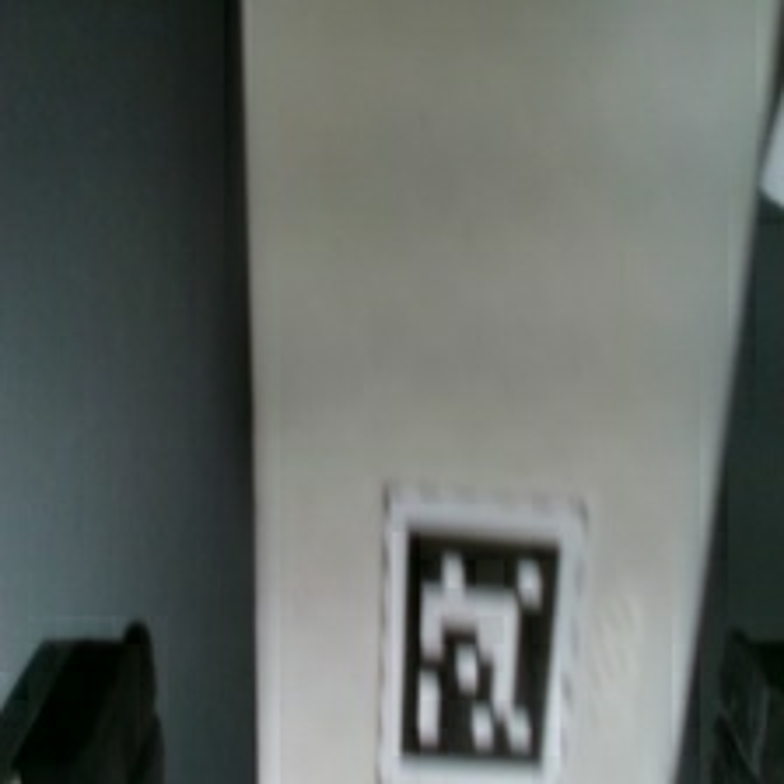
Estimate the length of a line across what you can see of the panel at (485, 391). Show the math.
True size ≈ 6.0 cm
Edge pixels: (257, 391), (726, 391)
Size in pixels = 726 - 257 = 469 px
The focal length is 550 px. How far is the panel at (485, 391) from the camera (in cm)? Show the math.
Distance = focal length · true size / size in pixels = 550 · 6.0 / 469 = 7.0 cm
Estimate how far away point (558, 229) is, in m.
0.07
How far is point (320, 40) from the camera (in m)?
0.06
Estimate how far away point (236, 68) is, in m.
0.09
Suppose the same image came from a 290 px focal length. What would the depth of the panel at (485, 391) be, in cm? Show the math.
Distance = focal length · true size / size in pixels = 290 · 6.0 / 469 = 3.7 cm
